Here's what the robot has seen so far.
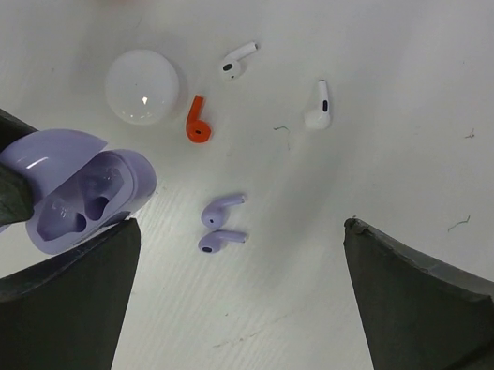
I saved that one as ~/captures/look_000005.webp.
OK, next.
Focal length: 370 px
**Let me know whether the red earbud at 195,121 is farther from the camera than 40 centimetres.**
no

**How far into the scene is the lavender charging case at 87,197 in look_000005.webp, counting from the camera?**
12.8 centimetres

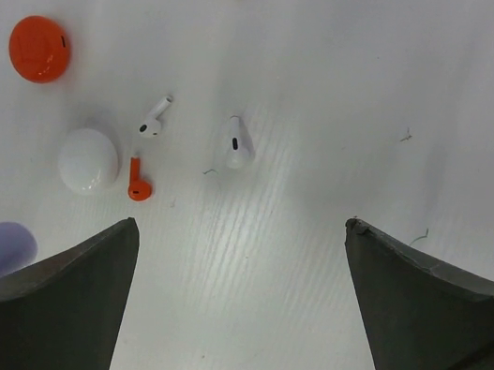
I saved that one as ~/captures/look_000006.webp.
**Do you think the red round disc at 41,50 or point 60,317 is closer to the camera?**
point 60,317

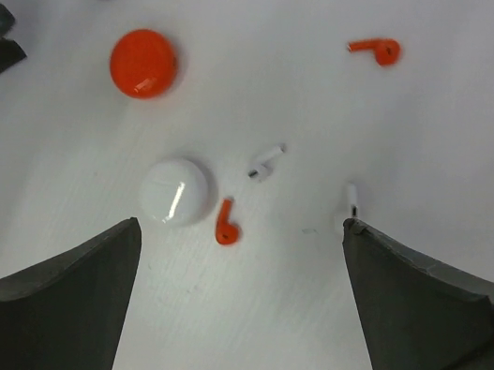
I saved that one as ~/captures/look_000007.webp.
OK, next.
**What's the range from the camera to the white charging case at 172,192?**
24.4 centimetres

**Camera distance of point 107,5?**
28.0 centimetres

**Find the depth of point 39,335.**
7.6 centimetres

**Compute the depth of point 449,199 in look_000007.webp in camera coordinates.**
22.3 centimetres

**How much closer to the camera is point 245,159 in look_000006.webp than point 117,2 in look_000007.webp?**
4.6 centimetres

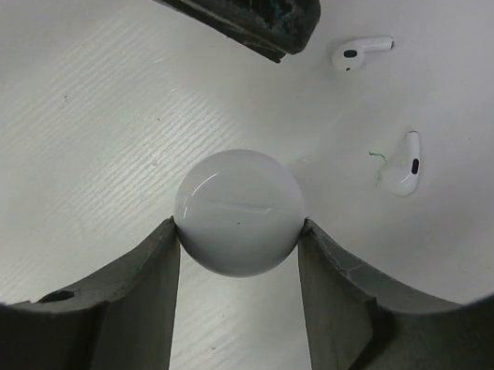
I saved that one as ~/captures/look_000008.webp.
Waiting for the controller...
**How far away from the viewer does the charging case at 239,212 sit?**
13.0 centimetres

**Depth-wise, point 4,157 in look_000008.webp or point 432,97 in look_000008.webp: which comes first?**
point 432,97 in look_000008.webp

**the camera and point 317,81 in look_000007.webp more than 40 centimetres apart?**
no

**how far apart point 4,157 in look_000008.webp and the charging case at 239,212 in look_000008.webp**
16.8 centimetres

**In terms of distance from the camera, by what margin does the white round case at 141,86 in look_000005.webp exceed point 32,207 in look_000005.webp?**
12.6 centimetres

